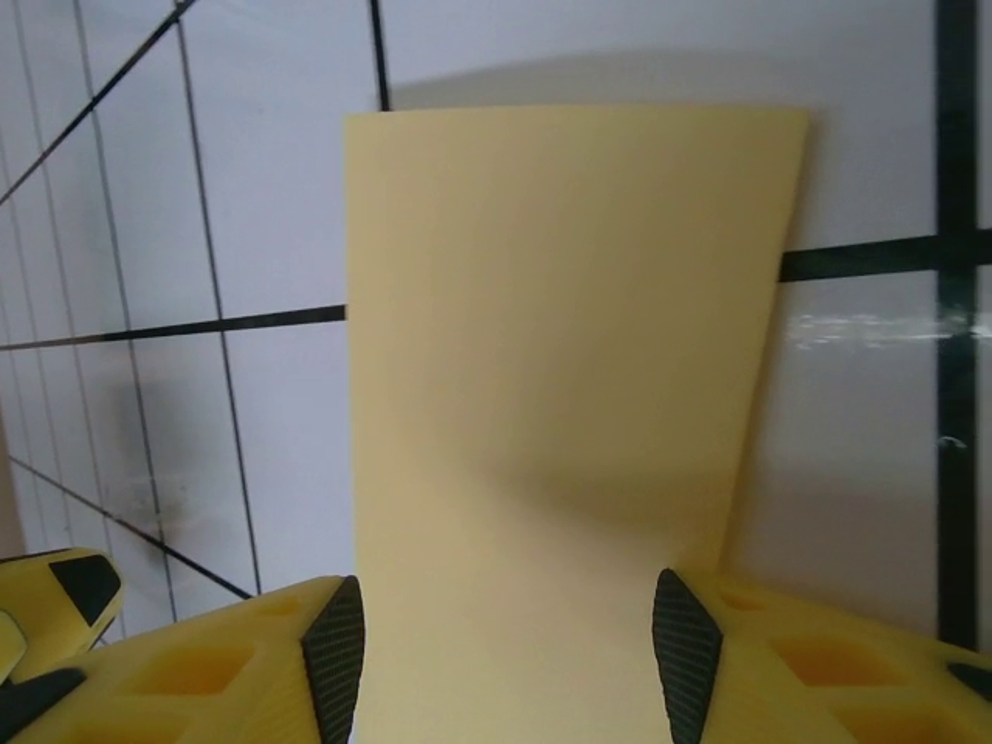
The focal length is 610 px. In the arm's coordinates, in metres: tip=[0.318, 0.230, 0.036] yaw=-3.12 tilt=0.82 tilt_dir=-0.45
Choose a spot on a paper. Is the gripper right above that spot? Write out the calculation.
Paper: at (558, 355)
Spot straight below the gripper: (594, 559)
Offset right in the picture: about -0.005 m
Offset up in the picture: about 0.036 m
Picture right, in the arm's axes = (cos(yaw), sin(yaw)) = (cos(-3.12), sin(-3.12)) = (-1.000, -0.022)
Picture up, in the arm's axes = (-sin(yaw), cos(yaw)) = (0.022, -1.000)
Move = offset right * picture right + offset up * picture up = -0.005 * (-1.000, -0.022) + 0.036 * (0.022, -1.000) = (0.006, -0.036) m
Goal = tip + move = (0.318, 0.230) + (0.006, -0.036) = (0.324, 0.194) m
Length of the move = sqrt(0.006^2 + (-0.036)^2) = 0.036 m
Lined up (within 0.02 m)? 0.036 >= 0.02, so no
